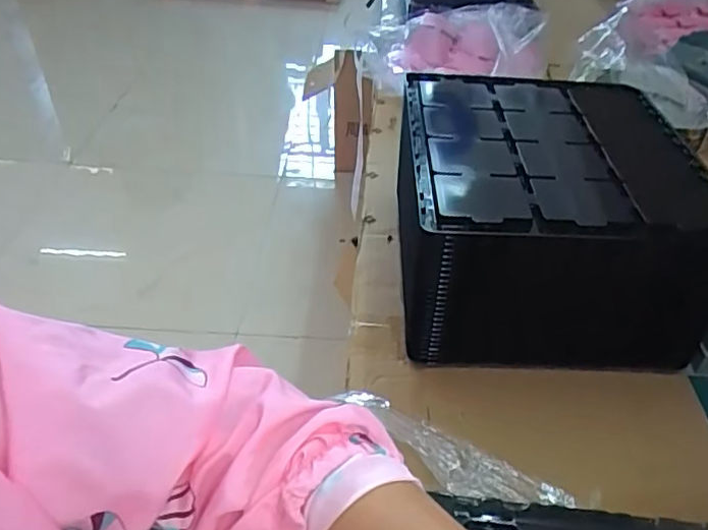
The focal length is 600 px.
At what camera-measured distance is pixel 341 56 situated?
1975mm

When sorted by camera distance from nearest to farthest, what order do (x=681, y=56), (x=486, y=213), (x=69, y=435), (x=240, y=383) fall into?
1. (x=69, y=435)
2. (x=240, y=383)
3. (x=486, y=213)
4. (x=681, y=56)

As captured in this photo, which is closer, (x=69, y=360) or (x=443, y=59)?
(x=69, y=360)

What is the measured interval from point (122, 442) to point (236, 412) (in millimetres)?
48

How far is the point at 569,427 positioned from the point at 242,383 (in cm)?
50.7

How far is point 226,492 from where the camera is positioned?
0.23 meters

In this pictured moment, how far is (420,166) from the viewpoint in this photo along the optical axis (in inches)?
26.58

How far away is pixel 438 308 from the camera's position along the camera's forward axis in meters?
0.63

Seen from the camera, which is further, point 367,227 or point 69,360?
point 367,227

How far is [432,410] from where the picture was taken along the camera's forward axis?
65.8 centimetres

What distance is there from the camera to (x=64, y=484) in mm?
207

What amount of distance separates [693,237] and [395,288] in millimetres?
362

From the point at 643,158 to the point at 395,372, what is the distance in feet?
1.40

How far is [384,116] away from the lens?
1.18m

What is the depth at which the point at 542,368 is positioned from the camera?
2.261 ft

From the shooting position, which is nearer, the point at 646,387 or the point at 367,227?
the point at 646,387

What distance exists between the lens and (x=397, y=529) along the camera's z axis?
7.57 inches

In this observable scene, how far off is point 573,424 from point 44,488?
0.58 m

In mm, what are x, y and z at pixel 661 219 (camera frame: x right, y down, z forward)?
(313, -47, 587)

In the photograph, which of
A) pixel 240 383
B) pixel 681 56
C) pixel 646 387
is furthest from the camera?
pixel 681 56

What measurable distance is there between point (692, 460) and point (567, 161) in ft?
1.17

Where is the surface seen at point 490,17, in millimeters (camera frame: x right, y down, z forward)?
(321, -581, 1378)

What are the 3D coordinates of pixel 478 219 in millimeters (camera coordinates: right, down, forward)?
(122, -45, 580)
